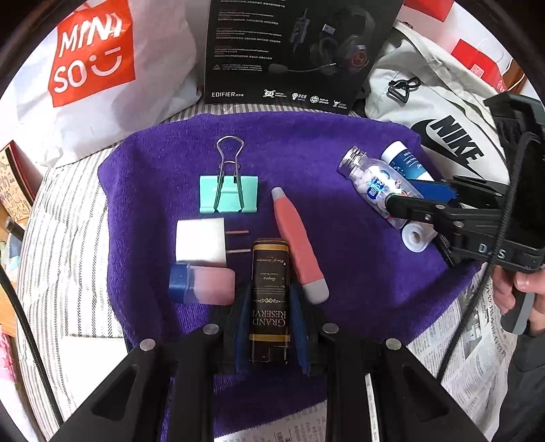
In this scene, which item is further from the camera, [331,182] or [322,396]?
[331,182]

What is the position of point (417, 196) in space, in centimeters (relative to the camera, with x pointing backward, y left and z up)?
(-14.9, -13.0, 3.5)

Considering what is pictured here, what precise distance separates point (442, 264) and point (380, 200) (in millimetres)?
108

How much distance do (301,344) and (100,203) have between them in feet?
0.625

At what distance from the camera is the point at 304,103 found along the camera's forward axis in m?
0.240

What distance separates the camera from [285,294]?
0.118m

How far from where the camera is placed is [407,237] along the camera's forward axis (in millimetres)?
162

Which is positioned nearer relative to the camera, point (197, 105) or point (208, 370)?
point (208, 370)

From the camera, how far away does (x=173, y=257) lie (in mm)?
128

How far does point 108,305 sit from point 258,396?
11.8cm

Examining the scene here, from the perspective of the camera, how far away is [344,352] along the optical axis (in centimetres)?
6.4

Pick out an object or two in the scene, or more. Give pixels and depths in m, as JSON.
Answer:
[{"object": "purple towel", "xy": [341, 258], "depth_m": 0.149}, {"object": "charger", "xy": [201, 241], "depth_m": 0.111}, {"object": "dark tin", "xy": [270, 299], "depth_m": 0.116}]

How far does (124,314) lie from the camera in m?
0.080

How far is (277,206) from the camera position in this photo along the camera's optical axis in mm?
148

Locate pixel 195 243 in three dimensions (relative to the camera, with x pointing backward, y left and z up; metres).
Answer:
(-0.110, 0.041, -0.004)

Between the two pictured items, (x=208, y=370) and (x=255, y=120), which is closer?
(x=208, y=370)

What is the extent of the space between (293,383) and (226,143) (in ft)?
0.612

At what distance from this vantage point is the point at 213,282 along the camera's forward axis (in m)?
0.098
